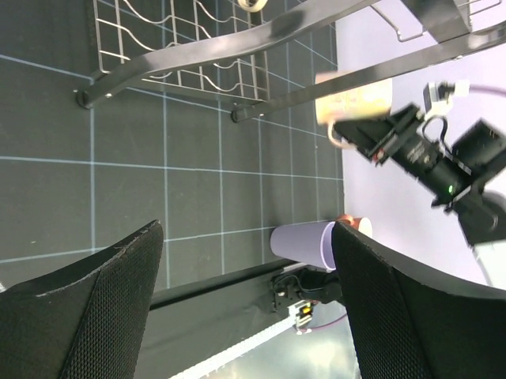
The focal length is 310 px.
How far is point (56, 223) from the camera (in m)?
0.353
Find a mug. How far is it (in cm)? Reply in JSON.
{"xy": [362, 221], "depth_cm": 74.7}
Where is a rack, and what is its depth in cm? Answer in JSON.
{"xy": [156, 70], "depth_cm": 28.0}
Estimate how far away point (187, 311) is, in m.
0.474
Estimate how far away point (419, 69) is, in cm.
34.5
